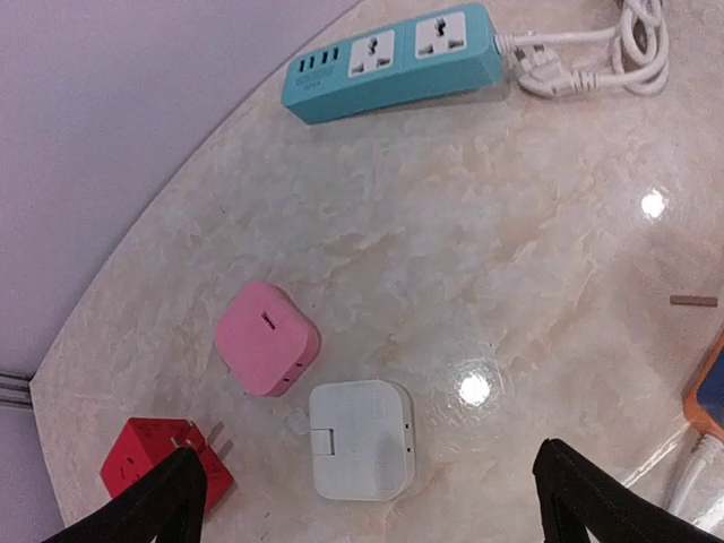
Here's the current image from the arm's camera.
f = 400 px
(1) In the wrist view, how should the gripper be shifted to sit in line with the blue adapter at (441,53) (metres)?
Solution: right: 0.047 metres, up: 0.112 metres
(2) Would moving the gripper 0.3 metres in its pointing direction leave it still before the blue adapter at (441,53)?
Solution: no
